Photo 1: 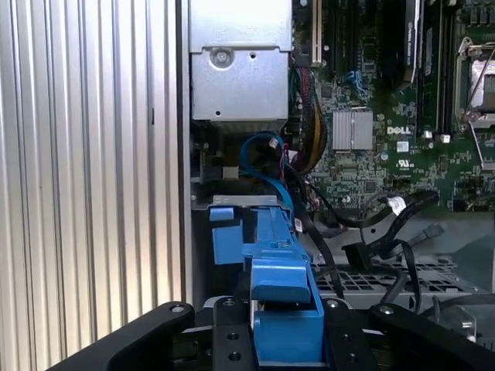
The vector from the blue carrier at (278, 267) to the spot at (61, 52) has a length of 387 millimetres.
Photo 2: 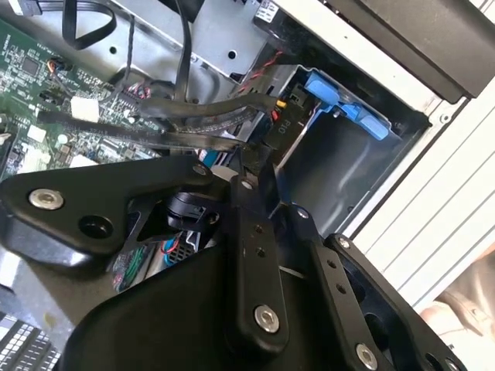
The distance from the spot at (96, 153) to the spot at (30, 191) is 238 millimetres.
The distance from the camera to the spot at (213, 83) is 280 millimetres.
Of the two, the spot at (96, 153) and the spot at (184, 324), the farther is the spot at (96, 153).
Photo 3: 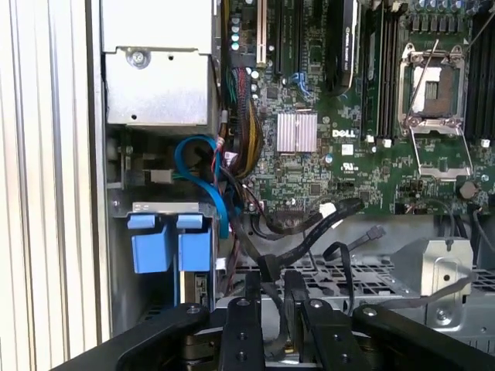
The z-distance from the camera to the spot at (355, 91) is 335 millimetres.
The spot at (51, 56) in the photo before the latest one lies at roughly 252 millimetres from the camera.
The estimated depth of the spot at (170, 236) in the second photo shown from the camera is 104 millimetres.
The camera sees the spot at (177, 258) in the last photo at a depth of 241 millimetres.
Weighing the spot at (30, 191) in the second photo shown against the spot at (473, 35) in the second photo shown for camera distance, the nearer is the spot at (30, 191) in the second photo shown.
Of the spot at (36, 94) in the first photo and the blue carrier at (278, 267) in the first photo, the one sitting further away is the spot at (36, 94) in the first photo.
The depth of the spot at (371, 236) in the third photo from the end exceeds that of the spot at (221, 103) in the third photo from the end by 164 millimetres.
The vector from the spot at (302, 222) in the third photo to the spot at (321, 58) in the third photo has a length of 181 millimetres.
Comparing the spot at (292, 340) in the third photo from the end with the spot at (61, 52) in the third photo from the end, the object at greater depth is the spot at (61, 52) in the third photo from the end.
